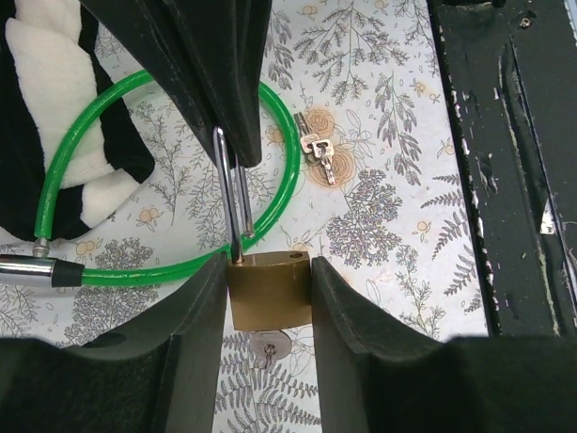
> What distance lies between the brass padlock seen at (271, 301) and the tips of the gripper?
About 1.5 cm.
